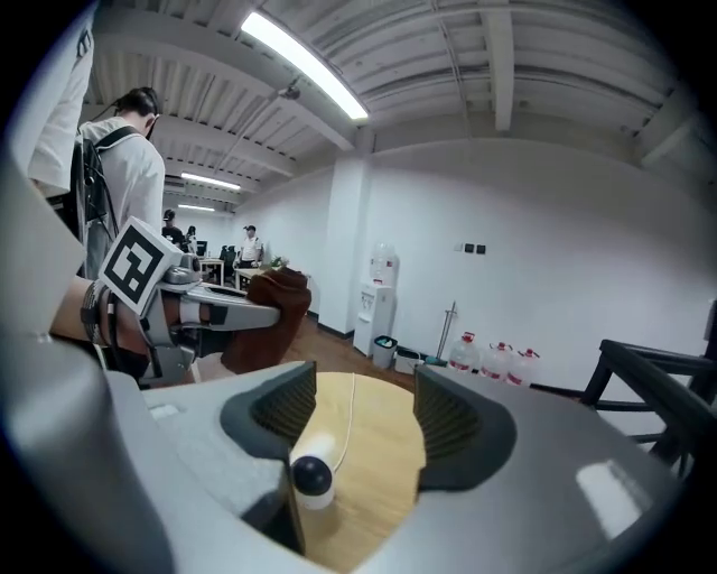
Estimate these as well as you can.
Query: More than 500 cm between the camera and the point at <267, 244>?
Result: no
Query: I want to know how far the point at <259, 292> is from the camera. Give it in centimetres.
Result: About 15.9 cm.
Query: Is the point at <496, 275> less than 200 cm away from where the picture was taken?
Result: yes
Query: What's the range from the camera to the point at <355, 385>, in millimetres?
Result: About 478 mm.
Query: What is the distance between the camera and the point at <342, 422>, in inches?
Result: Around 13.2 in.
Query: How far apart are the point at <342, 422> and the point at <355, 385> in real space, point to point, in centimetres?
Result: The distance is about 14.6 cm.
